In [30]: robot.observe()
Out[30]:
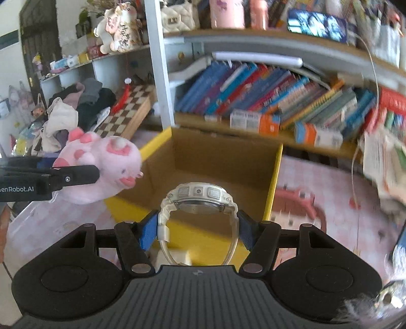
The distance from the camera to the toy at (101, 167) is 17.2 centimetres.
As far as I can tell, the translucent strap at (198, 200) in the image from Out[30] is 13.4 centimetres from the camera.
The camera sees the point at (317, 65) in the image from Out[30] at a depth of 46.0 centimetres.
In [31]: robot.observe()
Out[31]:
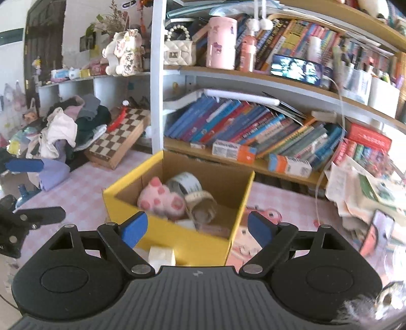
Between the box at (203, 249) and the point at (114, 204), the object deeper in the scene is the point at (114, 204).
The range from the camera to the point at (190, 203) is 37.4 centimetres.
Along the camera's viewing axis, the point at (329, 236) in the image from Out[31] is 6.9 centimetres out.
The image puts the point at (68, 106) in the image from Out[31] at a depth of 64.6 centimetres.
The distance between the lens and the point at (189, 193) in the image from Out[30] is 13.6 centimetres.
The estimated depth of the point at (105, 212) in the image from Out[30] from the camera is 36.7 centimetres.
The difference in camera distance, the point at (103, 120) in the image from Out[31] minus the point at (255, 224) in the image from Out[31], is 61.0 centimetres.
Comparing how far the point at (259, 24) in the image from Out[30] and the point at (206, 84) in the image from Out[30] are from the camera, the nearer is the point at (259, 24) in the image from Out[30].
